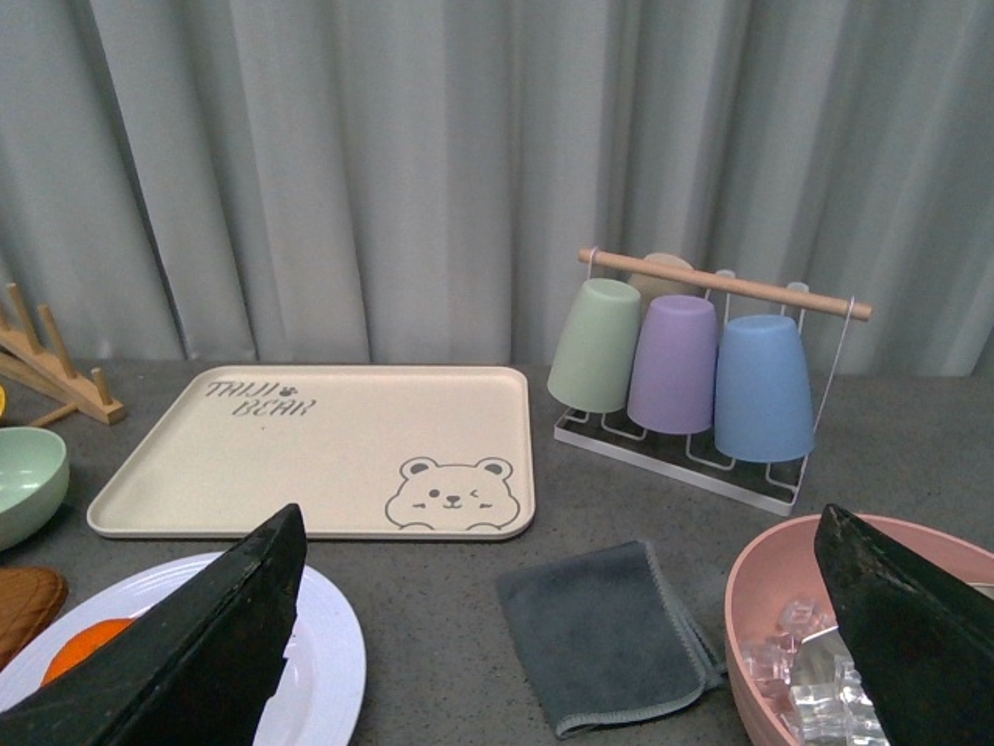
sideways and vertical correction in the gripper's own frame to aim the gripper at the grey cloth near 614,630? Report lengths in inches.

2.8in to the right; 11.4in down.

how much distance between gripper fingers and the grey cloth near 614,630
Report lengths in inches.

14.3in.

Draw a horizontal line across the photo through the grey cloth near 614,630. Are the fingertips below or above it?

Above.

